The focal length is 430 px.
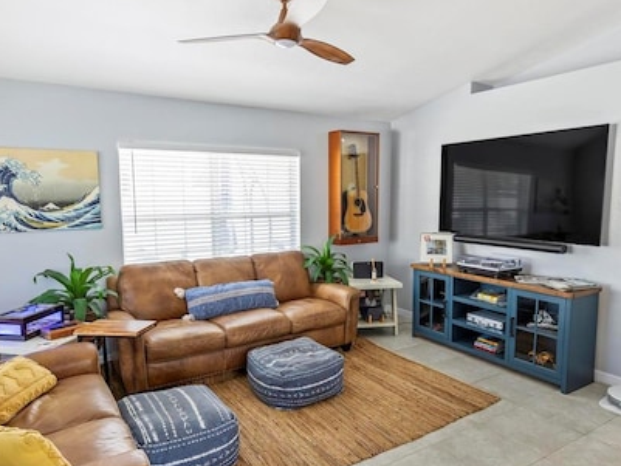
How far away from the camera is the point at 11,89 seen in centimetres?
329

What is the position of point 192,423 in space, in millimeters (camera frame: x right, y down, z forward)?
(-602, 978, 2178)

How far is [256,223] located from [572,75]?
10.3 feet

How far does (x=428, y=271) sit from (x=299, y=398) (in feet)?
6.33

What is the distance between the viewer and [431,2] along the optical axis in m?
2.77

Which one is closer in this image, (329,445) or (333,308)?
(329,445)

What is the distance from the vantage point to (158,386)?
3.13m

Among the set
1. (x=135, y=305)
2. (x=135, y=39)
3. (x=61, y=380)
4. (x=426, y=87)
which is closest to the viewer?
(x=61, y=380)

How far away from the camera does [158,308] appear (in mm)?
3654

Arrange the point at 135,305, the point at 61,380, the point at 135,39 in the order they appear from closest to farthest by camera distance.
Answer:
the point at 61,380 → the point at 135,39 → the point at 135,305

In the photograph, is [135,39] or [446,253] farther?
[446,253]

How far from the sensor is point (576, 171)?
3.32 meters

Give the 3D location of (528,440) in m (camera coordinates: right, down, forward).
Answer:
(1.31, 1.25, 2.52)

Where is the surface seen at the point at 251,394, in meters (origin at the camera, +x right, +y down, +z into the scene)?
(-0.44, 1.21, 3.18)

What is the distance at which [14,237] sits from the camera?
3.35 meters

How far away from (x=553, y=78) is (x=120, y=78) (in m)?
3.53

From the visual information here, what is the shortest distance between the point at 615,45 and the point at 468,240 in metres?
1.94

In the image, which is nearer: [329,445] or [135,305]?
[329,445]

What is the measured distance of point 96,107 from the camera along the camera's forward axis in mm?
3627

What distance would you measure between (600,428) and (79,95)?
4.50 m

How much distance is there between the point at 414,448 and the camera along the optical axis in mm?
2465

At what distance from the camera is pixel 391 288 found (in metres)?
4.61

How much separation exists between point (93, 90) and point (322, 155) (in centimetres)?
235
